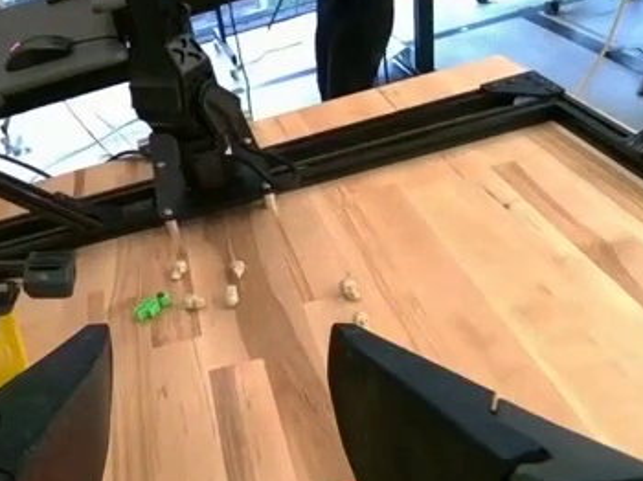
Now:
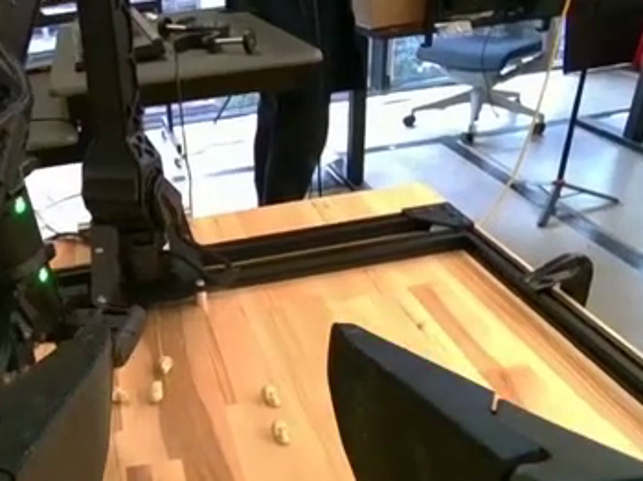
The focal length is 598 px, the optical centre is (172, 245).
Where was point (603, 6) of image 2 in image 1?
out of view
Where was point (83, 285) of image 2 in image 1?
[149, 200]
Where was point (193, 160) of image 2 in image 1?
[250, 69]
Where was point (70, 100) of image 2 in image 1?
[115, 14]
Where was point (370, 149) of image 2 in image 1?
[440, 34]
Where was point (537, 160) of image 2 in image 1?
[636, 22]
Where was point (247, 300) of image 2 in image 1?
[317, 197]
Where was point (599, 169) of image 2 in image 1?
out of view
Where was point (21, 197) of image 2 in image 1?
moved
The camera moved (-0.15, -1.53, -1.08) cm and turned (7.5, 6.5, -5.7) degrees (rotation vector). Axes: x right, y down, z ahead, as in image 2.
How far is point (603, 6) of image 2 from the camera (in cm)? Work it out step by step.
Match in image 1: out of view, so can't triangulate
Depth by eye ≈ 226.5 cm
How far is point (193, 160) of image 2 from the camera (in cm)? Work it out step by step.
Match in image 1: (250, 69)
Lens distortion: small
Without the rotation = (250, 69) rotated by (-7.5, -6.5, 5.7) degrees = (193, 157)
Parallax in y = 157 - 160 = -3 px, too small to triangulate
Depth by eye ≈ 317.4 cm
